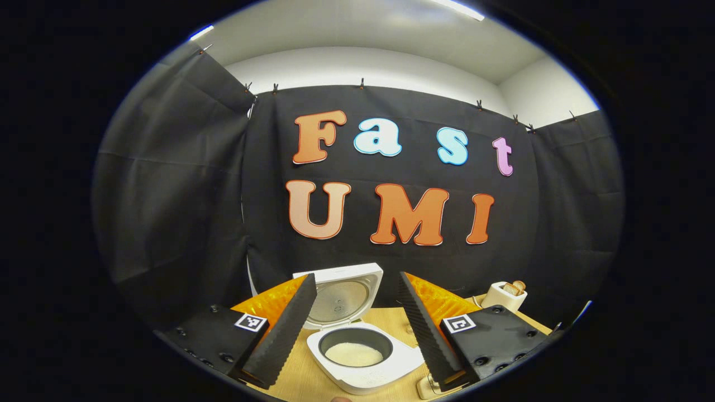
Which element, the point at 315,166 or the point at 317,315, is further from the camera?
the point at 315,166

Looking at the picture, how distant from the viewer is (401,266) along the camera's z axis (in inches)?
31.09

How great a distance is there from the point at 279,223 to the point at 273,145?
0.458 metres

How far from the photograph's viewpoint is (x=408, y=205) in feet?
2.587

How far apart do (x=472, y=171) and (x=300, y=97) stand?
1060 mm

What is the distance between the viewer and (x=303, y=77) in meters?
0.837

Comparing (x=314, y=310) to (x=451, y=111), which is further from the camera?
(x=451, y=111)

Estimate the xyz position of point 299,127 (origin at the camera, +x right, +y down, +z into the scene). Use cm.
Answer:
(-29.7, -43.9, 81.3)

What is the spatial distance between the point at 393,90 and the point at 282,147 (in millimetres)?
722

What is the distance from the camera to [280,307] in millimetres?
91

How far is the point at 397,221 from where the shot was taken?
788 mm

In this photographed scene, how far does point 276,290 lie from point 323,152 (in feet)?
2.570

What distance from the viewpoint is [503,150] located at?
31.08 inches

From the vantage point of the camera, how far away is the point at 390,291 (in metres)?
0.788

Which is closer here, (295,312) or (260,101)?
(295,312)

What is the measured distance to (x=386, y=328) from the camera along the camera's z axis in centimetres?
55.7

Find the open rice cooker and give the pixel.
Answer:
(366, 357)

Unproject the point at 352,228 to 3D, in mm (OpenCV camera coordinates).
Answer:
(-20, 134, 799)
